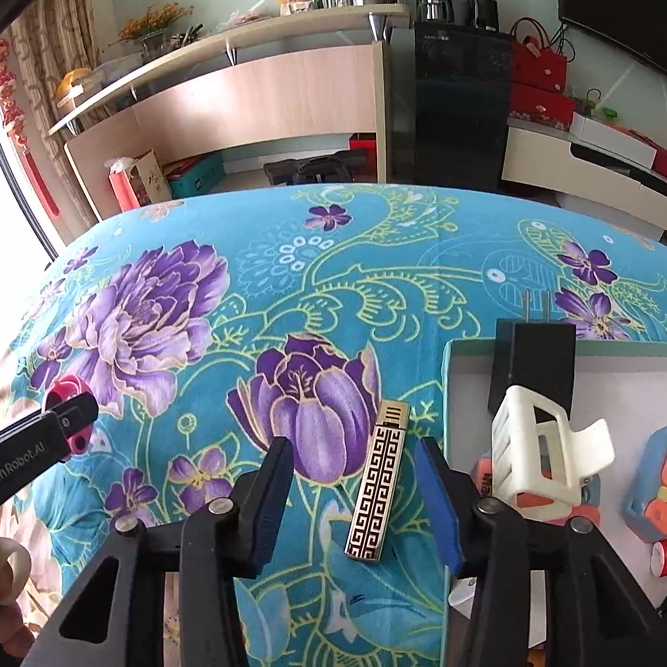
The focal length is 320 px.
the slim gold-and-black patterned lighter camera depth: 0.14 meters.
